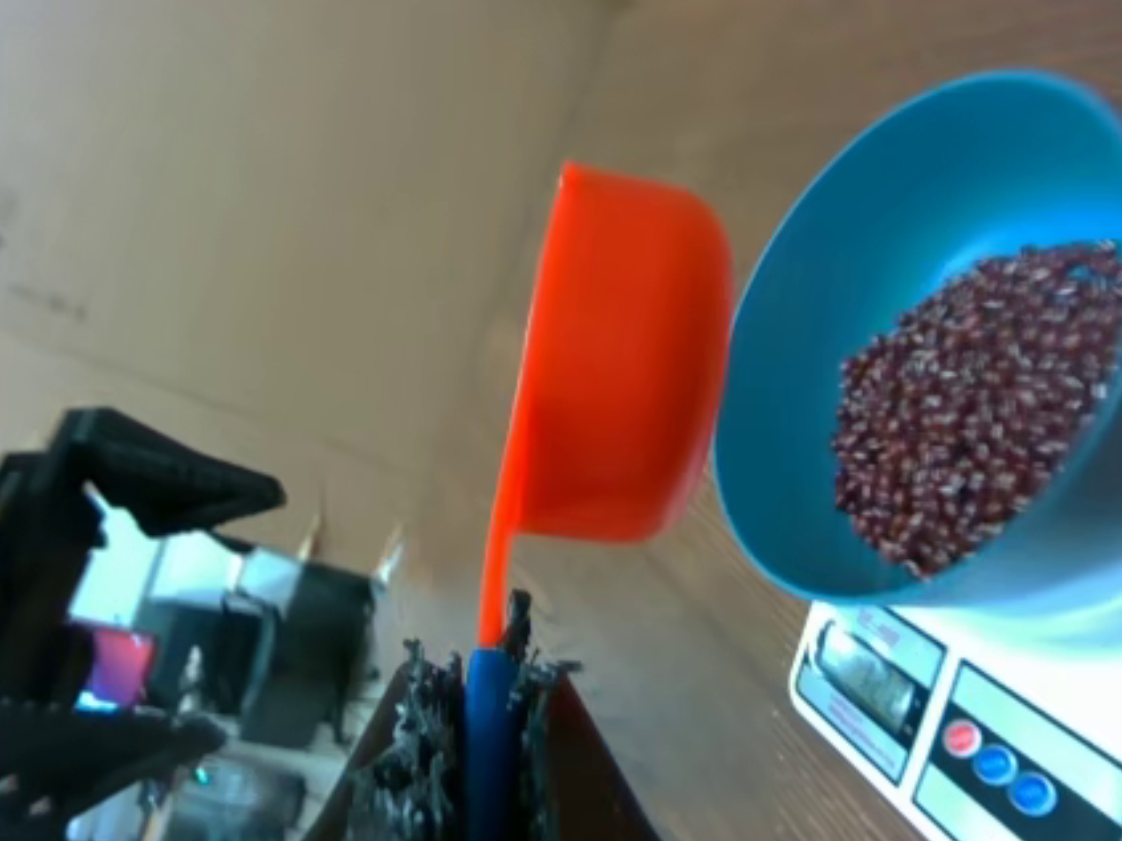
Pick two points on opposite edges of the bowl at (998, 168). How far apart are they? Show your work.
Actual size ≈ 15.8 cm
Edges: (973, 75), (973, 603)
Size in the image = 603 - 75 = 528 px
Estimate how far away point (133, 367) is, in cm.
97.0
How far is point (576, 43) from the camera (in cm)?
100.2
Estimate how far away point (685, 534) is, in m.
0.52
